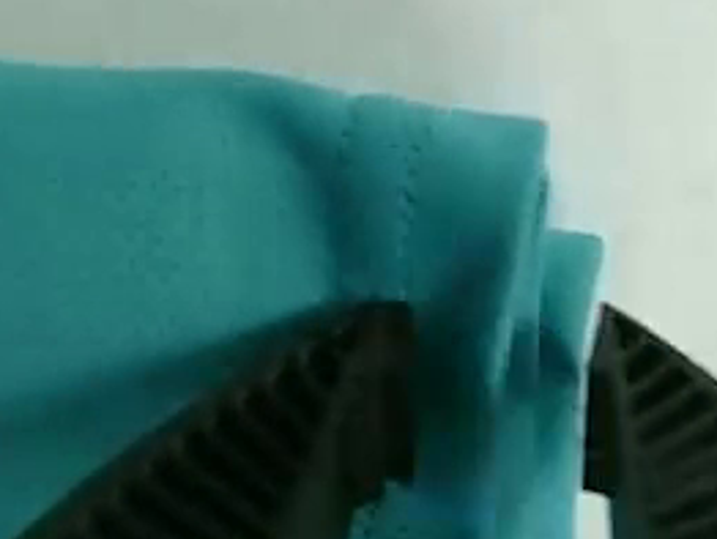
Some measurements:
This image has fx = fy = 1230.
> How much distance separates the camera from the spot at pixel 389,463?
13.1 cm.
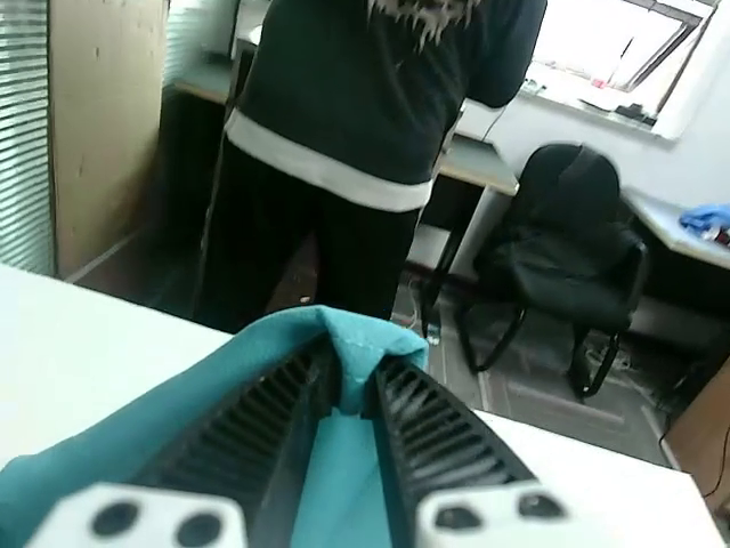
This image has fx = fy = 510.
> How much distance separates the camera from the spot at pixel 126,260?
155.5 cm.
